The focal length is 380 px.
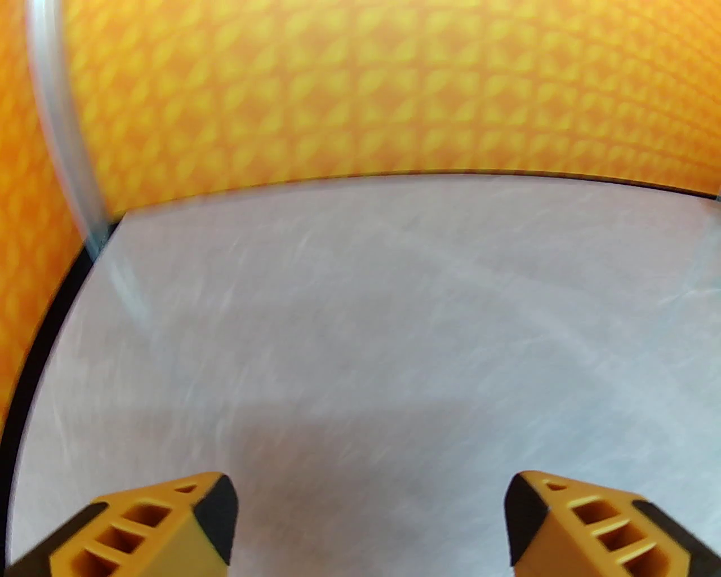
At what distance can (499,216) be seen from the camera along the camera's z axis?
0.365 meters

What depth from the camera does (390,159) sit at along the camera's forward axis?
435 mm

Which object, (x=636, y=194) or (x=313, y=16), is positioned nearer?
(x=313, y=16)

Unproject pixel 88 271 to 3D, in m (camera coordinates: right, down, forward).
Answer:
(-0.351, -0.037, 0.387)

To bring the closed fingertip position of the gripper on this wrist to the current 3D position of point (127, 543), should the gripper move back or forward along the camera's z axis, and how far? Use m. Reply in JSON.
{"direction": "back", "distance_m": 0.036}

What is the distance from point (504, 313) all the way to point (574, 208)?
0.215 metres

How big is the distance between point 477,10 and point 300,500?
472 mm

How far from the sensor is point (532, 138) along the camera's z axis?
0.423 meters

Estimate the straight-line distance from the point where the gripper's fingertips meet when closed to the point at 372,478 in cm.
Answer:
11.4

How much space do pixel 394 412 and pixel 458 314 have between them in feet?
0.307

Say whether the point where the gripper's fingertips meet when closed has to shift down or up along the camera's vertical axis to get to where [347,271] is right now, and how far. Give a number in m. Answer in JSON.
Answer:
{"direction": "up", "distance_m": 0.069}

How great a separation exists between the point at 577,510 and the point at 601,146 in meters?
0.549

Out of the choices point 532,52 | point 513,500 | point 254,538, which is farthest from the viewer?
point 532,52

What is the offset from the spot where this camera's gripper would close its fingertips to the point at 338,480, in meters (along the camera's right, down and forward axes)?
(-0.006, 0.054, 0.099)

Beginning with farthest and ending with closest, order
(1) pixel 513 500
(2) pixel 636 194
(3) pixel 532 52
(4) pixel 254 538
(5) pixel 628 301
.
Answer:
(2) pixel 636 194
(3) pixel 532 52
(5) pixel 628 301
(4) pixel 254 538
(1) pixel 513 500

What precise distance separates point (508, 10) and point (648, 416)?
425 mm

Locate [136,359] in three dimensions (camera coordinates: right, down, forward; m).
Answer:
(-0.175, 0.047, 0.255)

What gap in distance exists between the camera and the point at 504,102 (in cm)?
38.7

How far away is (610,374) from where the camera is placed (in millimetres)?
228

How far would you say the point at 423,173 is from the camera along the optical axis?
1.485 ft

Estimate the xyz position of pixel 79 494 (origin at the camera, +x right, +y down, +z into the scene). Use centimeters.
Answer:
(-19.4, 13.4, 17.2)

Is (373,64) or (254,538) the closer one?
(254,538)

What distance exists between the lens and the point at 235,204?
0.403 meters

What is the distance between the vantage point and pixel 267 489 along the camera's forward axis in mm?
187

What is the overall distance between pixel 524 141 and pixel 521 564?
48.2 cm

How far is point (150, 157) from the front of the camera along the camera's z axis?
1.247ft
